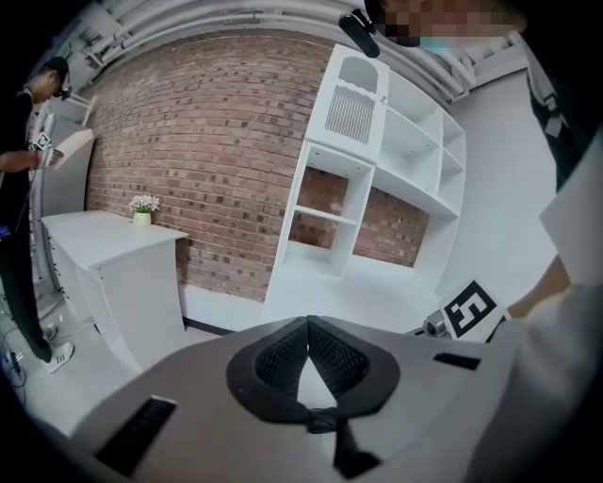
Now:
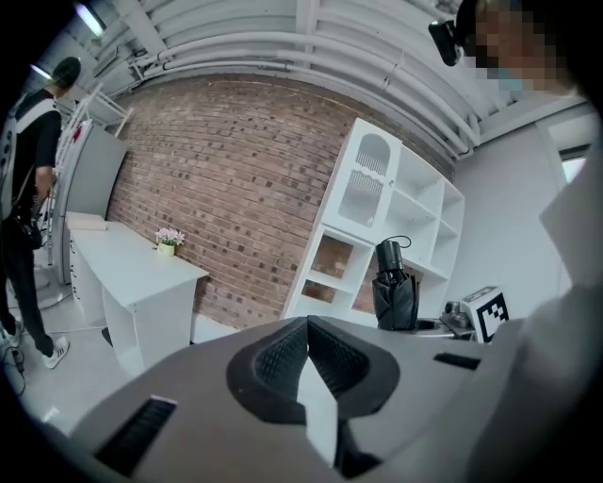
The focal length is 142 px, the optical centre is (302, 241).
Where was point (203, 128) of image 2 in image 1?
[169, 90]
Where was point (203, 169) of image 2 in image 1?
[173, 126]
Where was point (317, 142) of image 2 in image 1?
[295, 79]
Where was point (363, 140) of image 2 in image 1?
[345, 61]
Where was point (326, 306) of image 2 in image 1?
[324, 252]
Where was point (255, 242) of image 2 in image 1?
[235, 190]
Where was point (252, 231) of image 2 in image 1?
[229, 178]
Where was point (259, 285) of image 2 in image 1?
[246, 239]
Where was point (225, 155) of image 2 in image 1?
[194, 107]
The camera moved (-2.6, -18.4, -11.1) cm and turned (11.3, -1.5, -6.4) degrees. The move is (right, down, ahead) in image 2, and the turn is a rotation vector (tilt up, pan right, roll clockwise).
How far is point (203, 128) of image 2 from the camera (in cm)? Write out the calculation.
Same point in image 1: (169, 90)
Lens distortion: too large to triangulate
Estimated depth ≈ 82.8 cm
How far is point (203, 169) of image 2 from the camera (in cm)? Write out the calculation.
Same point in image 1: (173, 126)
Lens distortion: too large to triangulate
Estimated depth ≈ 84.8 cm
